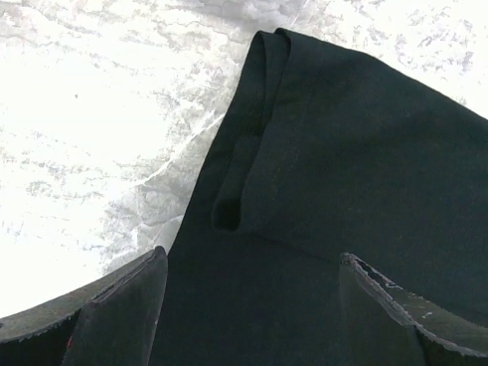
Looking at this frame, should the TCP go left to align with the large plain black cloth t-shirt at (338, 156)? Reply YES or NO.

NO.

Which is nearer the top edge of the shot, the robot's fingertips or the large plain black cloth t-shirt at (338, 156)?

The large plain black cloth t-shirt at (338, 156).

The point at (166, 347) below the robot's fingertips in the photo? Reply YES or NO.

YES.

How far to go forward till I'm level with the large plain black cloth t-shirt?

10.9 centimeters.

